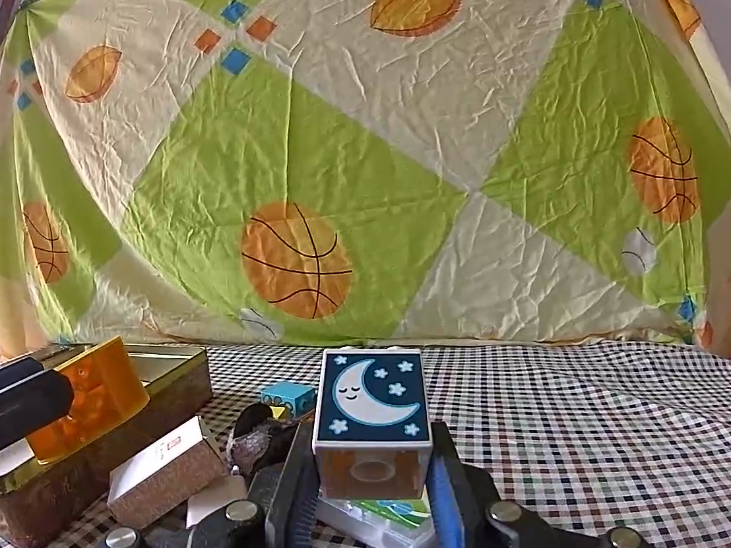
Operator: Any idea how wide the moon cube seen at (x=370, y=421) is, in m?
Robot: Maybe 0.030m.
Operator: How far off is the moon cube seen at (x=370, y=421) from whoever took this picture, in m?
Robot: Somewhere near 0.105m.
